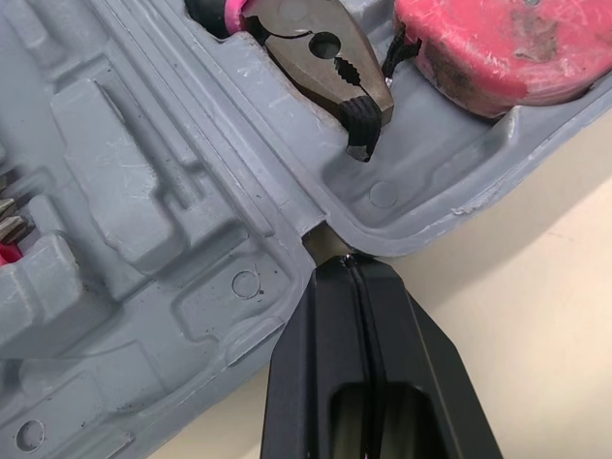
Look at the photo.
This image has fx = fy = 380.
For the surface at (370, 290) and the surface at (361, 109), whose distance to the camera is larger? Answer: It would be the surface at (361, 109).
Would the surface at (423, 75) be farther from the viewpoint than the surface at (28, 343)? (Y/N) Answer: Y
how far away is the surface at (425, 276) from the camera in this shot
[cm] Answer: Looks like 10.8 centimetres.
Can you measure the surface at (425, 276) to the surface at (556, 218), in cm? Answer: Estimated: 4.3 centimetres.
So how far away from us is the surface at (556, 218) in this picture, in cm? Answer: Estimated at 11.0 centimetres.
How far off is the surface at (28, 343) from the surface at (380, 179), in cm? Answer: About 10.3 centimetres apart.
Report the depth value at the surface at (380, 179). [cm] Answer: The surface at (380, 179) sits about 10.9 centimetres away.
